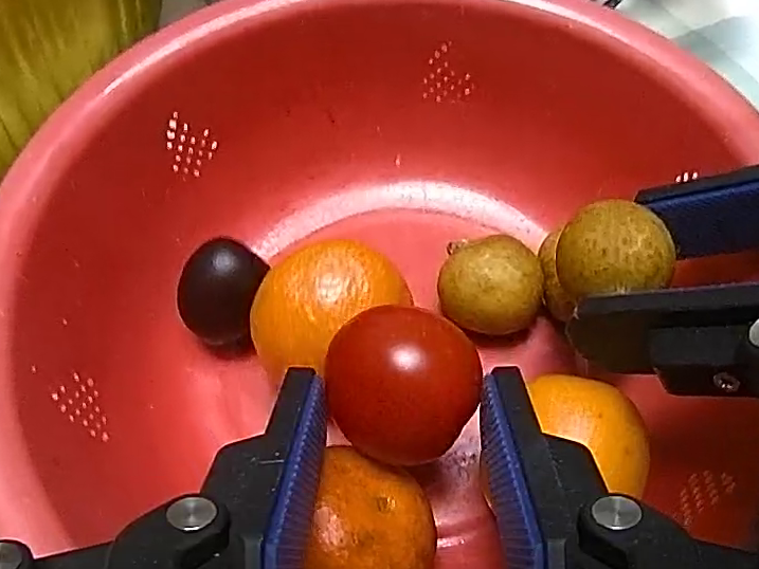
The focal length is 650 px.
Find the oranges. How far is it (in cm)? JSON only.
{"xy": [327, 290], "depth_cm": 14.2}
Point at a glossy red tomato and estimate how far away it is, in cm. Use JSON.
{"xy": [404, 383], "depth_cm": 11.7}
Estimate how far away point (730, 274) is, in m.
0.145
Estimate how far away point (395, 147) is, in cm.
20.5
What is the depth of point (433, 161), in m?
0.206
